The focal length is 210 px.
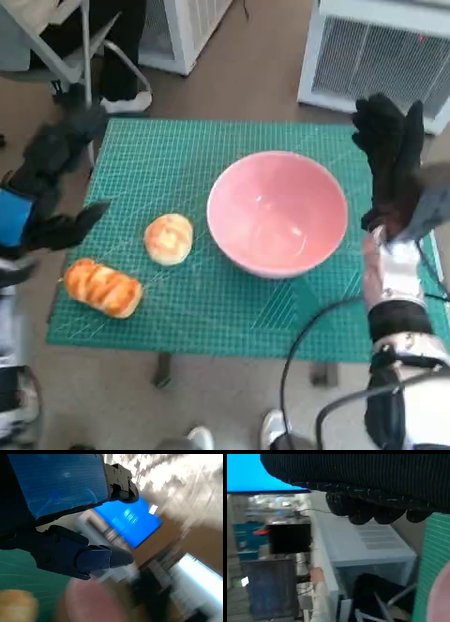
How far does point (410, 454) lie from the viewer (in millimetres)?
60

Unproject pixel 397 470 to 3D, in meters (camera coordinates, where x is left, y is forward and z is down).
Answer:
(-0.018, 0.062, -0.020)

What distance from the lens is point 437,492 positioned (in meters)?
0.059

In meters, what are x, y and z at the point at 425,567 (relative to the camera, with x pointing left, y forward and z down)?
(-0.187, 0.439, 0.064)

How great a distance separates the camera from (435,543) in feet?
1.348

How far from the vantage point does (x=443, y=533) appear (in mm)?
391

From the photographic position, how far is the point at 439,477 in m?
0.057

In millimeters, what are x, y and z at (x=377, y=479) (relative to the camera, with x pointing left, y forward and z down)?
(-12, 67, -18)

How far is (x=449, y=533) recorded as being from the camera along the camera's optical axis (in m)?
0.373

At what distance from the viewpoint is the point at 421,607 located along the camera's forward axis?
43.3 centimetres

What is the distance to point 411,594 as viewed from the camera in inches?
52.51

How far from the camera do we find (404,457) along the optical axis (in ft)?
0.198
